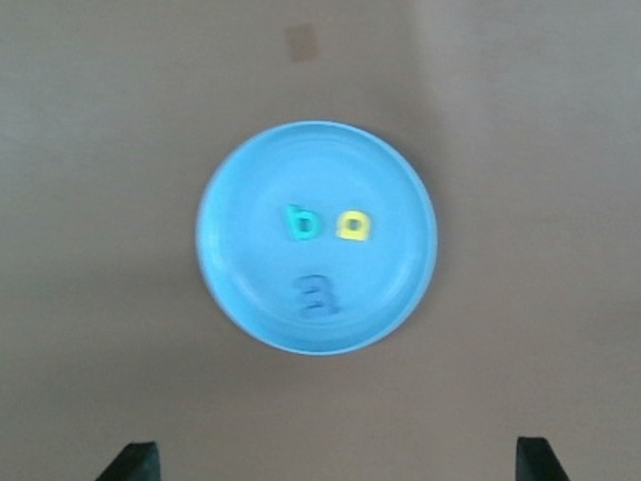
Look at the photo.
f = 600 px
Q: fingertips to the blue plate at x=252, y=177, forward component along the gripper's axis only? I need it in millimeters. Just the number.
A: 352
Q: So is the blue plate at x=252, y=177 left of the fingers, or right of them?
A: left
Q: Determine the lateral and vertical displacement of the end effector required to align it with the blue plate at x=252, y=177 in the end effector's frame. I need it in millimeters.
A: 97 to the left, 71 up
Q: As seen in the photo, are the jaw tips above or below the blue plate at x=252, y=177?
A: below
